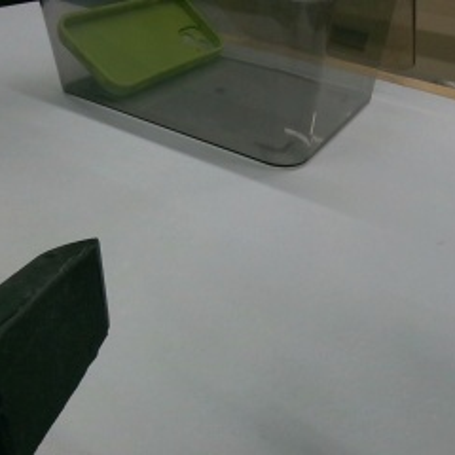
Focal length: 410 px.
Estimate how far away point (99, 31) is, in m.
0.277
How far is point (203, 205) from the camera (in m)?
0.231
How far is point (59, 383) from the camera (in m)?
0.073
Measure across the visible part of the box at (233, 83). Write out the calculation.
Real span ≈ 24.6 cm
Endpoints: (63, 83), (372, 83)
Span in pixels = 372 - 63 = 309 px
